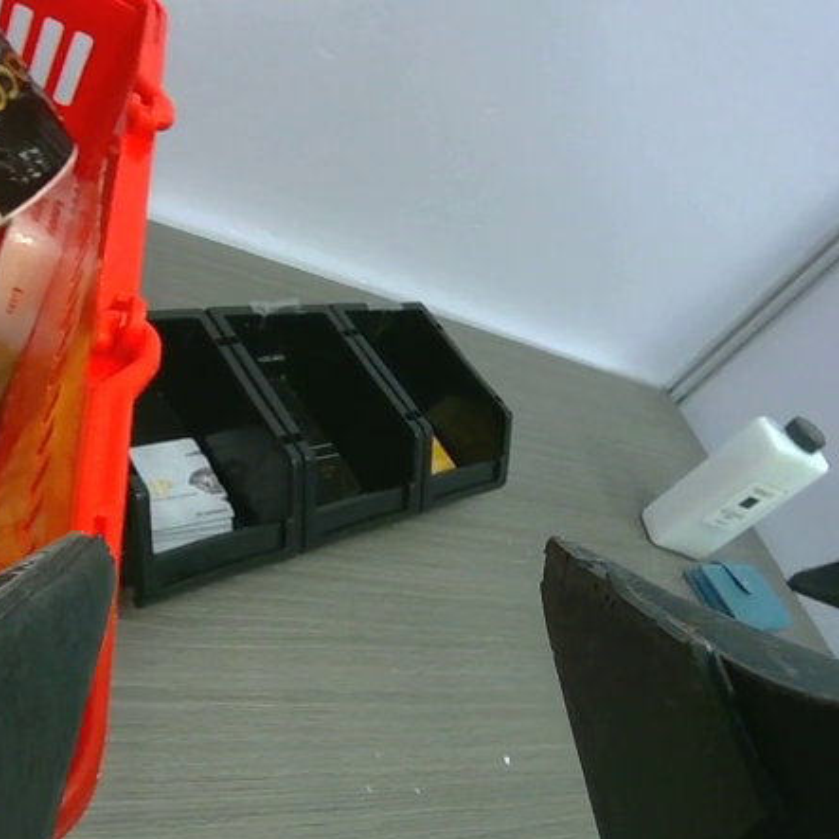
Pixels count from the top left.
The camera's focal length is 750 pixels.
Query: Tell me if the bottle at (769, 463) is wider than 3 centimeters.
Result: Yes
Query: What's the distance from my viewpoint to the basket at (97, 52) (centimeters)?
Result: 41.0
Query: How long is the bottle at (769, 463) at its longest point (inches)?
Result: 7.2
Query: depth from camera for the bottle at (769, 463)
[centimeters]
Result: 67.3
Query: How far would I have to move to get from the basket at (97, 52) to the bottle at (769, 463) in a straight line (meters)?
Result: 0.632
